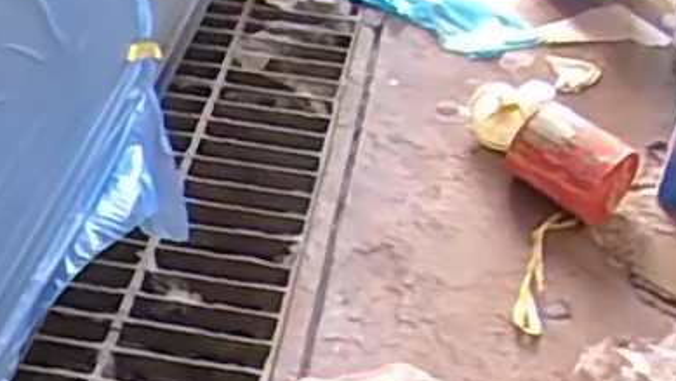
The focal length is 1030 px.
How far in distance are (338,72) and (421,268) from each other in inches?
14.77

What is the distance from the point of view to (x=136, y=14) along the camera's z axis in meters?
0.92

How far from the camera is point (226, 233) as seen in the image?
4.106ft

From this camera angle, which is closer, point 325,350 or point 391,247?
point 325,350

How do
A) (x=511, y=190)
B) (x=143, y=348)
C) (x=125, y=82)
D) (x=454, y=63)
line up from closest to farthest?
(x=125, y=82), (x=143, y=348), (x=511, y=190), (x=454, y=63)

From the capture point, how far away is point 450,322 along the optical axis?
120.1cm

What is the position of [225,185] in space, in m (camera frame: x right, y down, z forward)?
(-0.145, -0.007, 1.314)

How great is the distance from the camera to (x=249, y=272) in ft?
3.98

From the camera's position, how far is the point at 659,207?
1360 millimetres

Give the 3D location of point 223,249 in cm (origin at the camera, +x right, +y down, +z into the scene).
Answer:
(-13.8, 7.1, 123.0)

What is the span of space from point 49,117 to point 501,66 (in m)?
0.88

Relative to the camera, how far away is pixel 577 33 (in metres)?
1.62

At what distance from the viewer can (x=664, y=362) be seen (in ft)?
3.90

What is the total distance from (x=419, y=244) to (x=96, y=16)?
1.906 feet

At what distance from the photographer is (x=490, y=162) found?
54.85 inches

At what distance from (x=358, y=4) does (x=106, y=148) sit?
29.85 inches

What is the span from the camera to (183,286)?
3.880ft

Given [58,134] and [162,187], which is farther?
[162,187]

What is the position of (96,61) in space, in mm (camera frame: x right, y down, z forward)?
(-205, -109, 860)

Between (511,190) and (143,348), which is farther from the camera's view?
(511,190)

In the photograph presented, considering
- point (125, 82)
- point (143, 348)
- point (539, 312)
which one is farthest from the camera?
point (539, 312)

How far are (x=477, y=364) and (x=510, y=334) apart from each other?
0.06 metres

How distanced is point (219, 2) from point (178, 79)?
0.631ft
